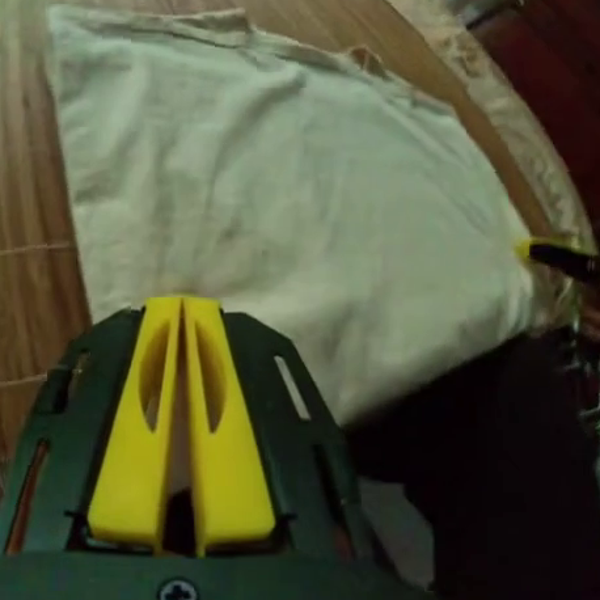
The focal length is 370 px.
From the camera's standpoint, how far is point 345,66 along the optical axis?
1.714ft

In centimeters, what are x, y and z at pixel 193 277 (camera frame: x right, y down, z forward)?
(-7.1, -1.6, 24.2)

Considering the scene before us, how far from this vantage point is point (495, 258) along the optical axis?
0.532 m

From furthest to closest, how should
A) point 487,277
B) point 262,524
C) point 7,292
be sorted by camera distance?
point 487,277 → point 7,292 → point 262,524

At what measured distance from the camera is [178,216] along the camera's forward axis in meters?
0.253

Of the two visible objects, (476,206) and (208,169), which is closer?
(208,169)

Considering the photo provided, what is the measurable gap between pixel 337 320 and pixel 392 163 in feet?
0.852

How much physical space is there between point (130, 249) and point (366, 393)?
21.2 centimetres

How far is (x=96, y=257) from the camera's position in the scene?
209 mm

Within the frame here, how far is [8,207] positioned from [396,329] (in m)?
0.328

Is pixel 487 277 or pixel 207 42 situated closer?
pixel 207 42

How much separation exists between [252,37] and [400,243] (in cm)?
32.6

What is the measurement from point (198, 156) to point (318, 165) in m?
0.132

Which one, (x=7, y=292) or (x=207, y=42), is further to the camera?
(x=207, y=42)

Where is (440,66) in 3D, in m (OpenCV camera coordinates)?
(0.451, -0.656, 0.953)

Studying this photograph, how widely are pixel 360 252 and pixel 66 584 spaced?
33.6cm

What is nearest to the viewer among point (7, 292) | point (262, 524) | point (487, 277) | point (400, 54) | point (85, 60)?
point (262, 524)

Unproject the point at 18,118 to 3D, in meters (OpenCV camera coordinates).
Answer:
(-0.213, -0.153, 0.217)

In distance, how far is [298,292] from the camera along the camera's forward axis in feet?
0.943

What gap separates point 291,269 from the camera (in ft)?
0.963

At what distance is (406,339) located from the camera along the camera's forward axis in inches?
13.42

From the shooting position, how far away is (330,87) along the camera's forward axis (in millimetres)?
462

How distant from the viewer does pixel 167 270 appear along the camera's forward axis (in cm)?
23.3
